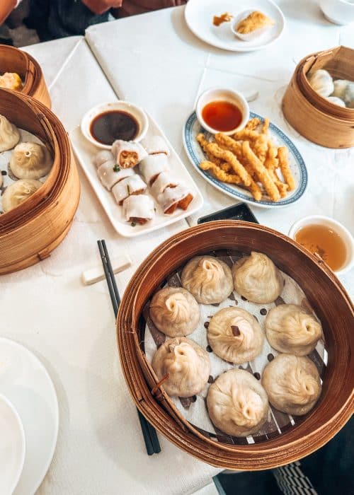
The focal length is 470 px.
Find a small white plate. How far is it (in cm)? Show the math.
Position in the image: (107, 197)
Edges: (72, 146), (190, 214)
Size in the image = sqrt((190 - 72)^2 + (214 - 146)^2) = 136 px
Actual size: about 16.1 cm
Depth = focal length * actual size / size in the image = 470 * 16.1 / 136 = 55.6 cm
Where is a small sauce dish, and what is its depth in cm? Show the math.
Position in the image: (114, 124)
Edges: (81, 128), (147, 119)
Size in the image = sqrt((147 - 81)^2 + (128 - 119)^2) = 67 px
Actual size: about 8.7 cm
Depth = focal length * actual size / size in the image = 470 * 8.7 / 67 = 61.0 cm
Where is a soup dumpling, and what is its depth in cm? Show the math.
Position in the image: (237, 403)
Edges: (226, 371), (248, 434)
Size in the image = sqrt((248 - 226)^2 + (434 - 371)^2) = 67 px
Actual size: about 6.0 cm
Depth = focal length * actual size / size in the image = 470 * 6.0 / 67 = 42.1 cm
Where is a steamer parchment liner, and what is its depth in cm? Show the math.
Position in the image: (221, 365)
Edges: (218, 252), (243, 443)
Size in the image = sqrt((243 - 218)^2 + (443 - 252)^2) = 193 px
Actual size: about 18.8 cm
Depth = focal length * actual size / size in the image = 470 * 18.8 / 193 = 45.8 cm
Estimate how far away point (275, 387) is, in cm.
44.2
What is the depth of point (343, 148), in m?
0.653
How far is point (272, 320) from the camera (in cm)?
47.4
